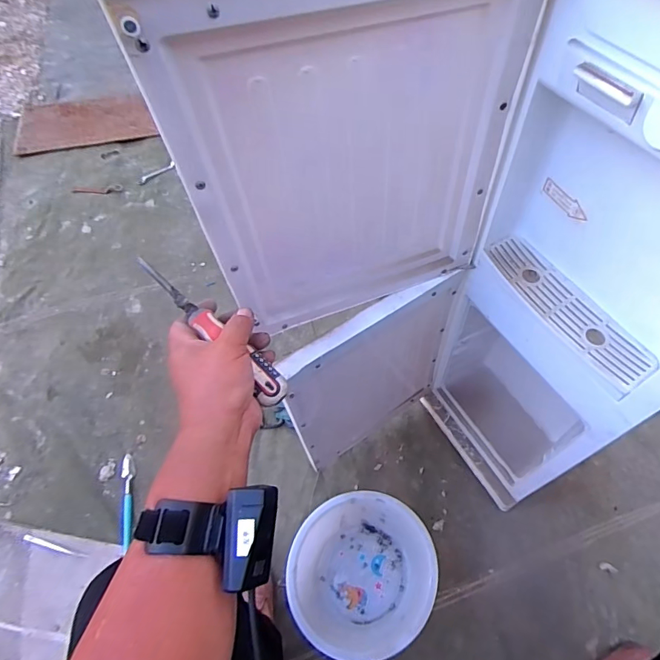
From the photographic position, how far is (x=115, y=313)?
121.0 centimetres

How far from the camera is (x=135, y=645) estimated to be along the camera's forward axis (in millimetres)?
299

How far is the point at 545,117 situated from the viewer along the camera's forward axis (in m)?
0.40

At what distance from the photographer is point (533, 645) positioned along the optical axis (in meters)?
0.70

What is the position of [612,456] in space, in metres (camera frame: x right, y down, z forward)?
(0.604, 0.270, 0.866)

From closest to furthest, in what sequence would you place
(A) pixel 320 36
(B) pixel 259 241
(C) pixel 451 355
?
(A) pixel 320 36, (B) pixel 259 241, (C) pixel 451 355

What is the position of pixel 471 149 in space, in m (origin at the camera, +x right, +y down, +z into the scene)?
(0.146, -0.182, 0.428)

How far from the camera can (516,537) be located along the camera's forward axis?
812 mm

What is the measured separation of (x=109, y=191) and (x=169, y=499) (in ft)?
4.17

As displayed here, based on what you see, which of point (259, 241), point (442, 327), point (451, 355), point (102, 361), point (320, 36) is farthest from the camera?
point (102, 361)

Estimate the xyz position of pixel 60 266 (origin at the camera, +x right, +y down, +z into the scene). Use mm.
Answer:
(-705, -170, 1280)

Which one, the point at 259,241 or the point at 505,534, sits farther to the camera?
the point at 505,534

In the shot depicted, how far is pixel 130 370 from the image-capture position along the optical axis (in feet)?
3.67

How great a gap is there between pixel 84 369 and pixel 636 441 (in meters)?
1.27

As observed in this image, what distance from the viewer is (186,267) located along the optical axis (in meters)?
1.25

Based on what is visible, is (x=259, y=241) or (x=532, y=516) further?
(x=532, y=516)

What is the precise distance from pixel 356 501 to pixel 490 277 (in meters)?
0.51

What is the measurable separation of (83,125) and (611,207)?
1677 millimetres

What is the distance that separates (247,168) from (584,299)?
39.9cm

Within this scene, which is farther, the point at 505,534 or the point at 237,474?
the point at 505,534

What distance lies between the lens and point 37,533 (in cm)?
93.0

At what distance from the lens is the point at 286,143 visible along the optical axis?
374mm

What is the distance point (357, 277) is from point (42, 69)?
1770mm
